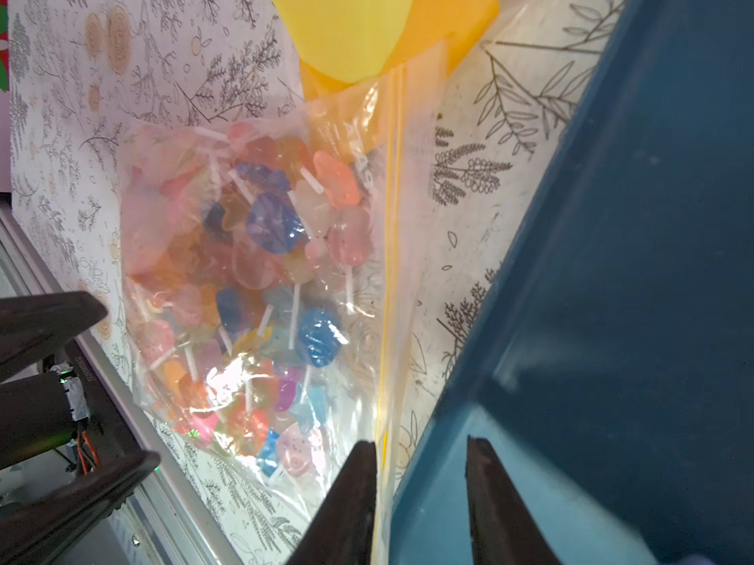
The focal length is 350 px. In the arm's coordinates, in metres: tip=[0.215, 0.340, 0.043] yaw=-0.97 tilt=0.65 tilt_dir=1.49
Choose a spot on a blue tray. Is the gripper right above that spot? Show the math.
Blue tray: at (683, 378)
Spot straight below the gripper: (465, 416)
Offset right in the image ≈ 0.060 m
Offset up in the image ≈ 0.026 m
Image right, in the arm's axes = (cos(yaw), sin(yaw)) = (cos(-0.97), sin(-0.97)) = (0.565, -0.825)
Image up, in the arm's axes = (-sin(yaw), cos(yaw)) = (0.825, 0.565)
Move = offset right · image right + offset up · image up = 0.060 · (0.565, -0.825) + 0.026 · (0.825, 0.565) = (0.055, -0.035) m
New position = tip + move = (0.215, 0.340) + (0.055, -0.035) = (0.270, 0.305) m
Length of the move = √(0.055² + (-0.035)²) = 0.065 m
Lined up (within 0.02 m)? 0.065 ≥ 0.02, so no
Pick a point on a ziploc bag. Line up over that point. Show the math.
Ziploc bag: at (276, 214)
Spot straight below the gripper: (465, 416)
Offset right in the image ≈ -0.075 m
Offset up in the image ≈ 0.066 m
Image right, in the arm's axes = (cos(yaw), sin(yaw)) = (cos(-0.97), sin(-0.97)) = (0.565, -0.825)
Image up, in the arm's axes = (-sin(yaw), cos(yaw)) = (0.825, 0.565)
Move = offset right · image right + offset up · image up = -0.075 · (0.565, -0.825) + 0.066 · (0.825, 0.565) = (0.012, 0.099) m
New position = tip + move = (0.215, 0.340) + (0.012, 0.099) = (0.227, 0.439) m
Length of the move = √(0.012² + 0.099²) = 0.100 m
Lined up before moving (within 0.02 m)? 0.100 ≥ 0.02, so no
